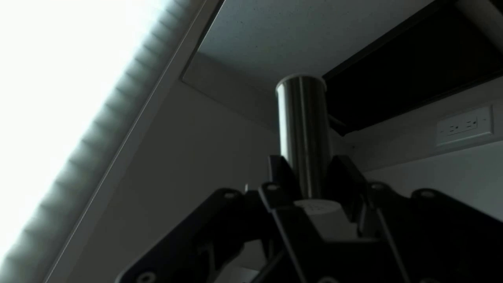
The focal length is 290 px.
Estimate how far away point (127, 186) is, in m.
0.671
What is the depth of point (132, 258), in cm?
63.1
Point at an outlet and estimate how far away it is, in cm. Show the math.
Position in the image: (466, 127)
Endpoints: (461, 113), (467, 139)
Apparent size = sqrt((467 - 461)^2 + (139 - 113)^2) = 27 px
True size: about 6.6 cm
Distance = focal length * true size / apparent size = 290 * 6.6 / 27 = 70.9 cm
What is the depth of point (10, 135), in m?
0.643
